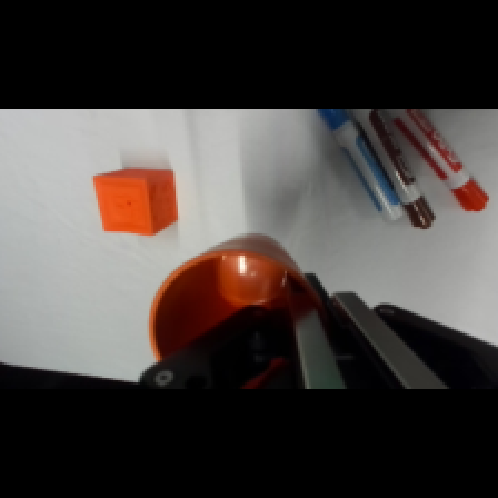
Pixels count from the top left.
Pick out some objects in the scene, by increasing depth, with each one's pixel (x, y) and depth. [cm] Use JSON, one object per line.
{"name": "red marker", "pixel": [419, 130], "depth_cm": 20.9}
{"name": "dark brown marker", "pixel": [376, 123], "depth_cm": 21.3}
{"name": "blue marker", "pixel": [381, 192], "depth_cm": 23.3}
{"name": "orange cube", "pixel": [132, 201], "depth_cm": 25.4}

